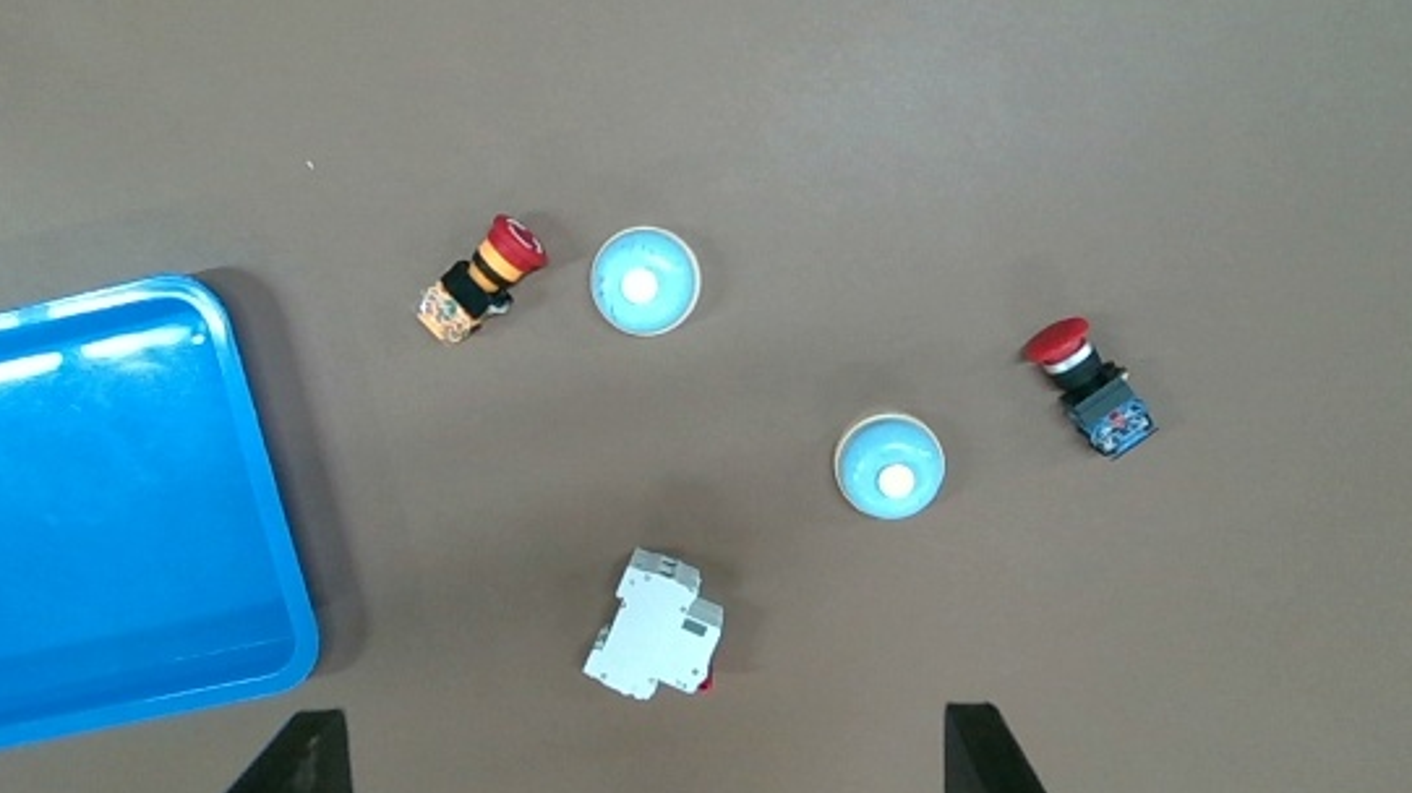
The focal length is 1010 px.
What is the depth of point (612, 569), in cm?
62.7
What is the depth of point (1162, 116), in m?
0.569
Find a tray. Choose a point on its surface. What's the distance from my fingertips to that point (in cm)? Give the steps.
Where the fingertips would meet: pixel (646, 726), depth ~ 16.4 cm
Tray: pixel (84, 551), depth ~ 64.2 cm
Forward = object depth - fingertip depth = 64.2 - 16.4 = 47.8 cm
Right of the fingertips ~ -39.2 cm
Down from the fingertips ~ 6.4 cm
Straight-line distance = sqrt(forward**2 + right**2 + down**2) = sqrt(47.8**2 + (-39.2)**2 + 6.4**2) = 62.1 cm
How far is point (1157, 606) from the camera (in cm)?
61.0
